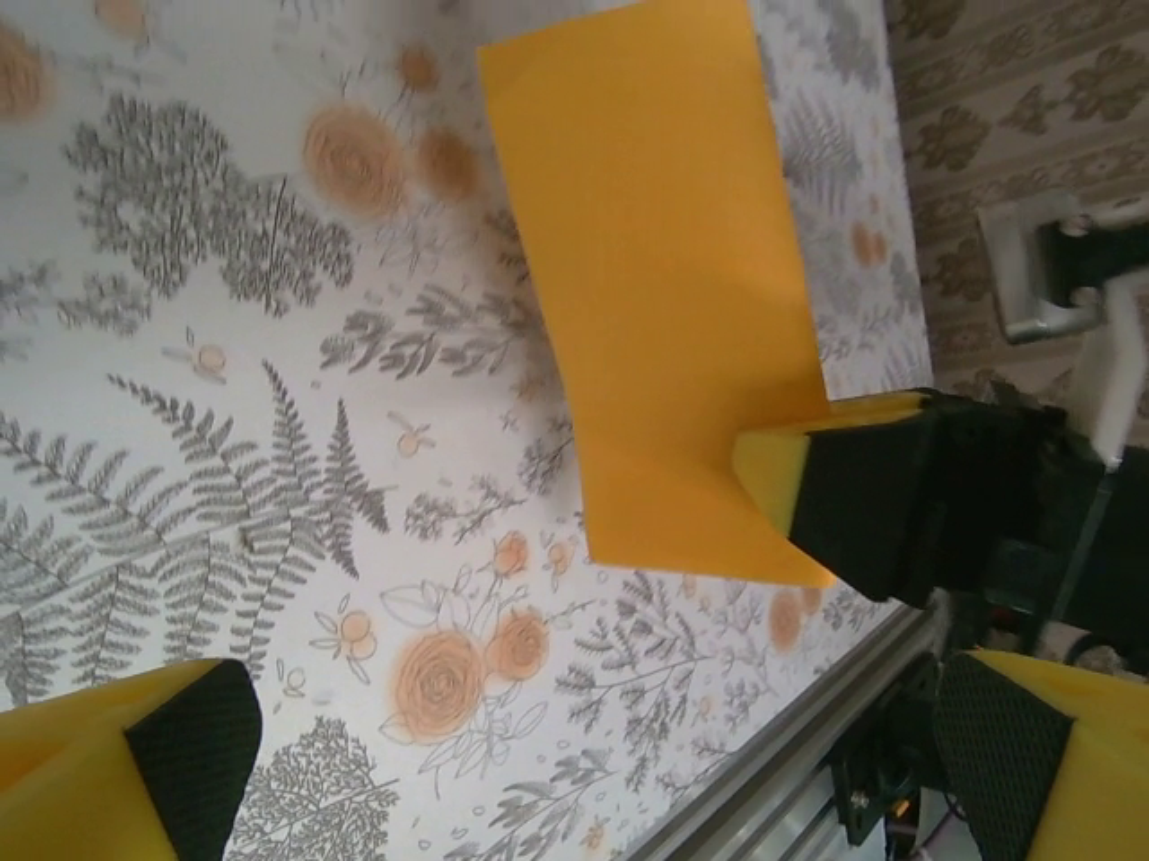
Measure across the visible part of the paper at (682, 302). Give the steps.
True span: about 8.9 cm
Opposite edges: (549, 330), (802, 278)
Span in pixels = sqrt((802 - 549)^2 + (330 - 278)^2) = 258 px
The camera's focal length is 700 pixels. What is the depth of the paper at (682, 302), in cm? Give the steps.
Distance = focal length * true span / span in pixels = 700 * 8.9 / 258 = 24.1 cm
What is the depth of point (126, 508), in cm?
19.4
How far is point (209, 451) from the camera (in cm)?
21.1
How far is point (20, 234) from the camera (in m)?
0.18
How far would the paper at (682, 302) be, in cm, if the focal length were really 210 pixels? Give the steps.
Distance = focal length * true span / span in pixels = 210 * 8.9 / 258 = 7.2 cm
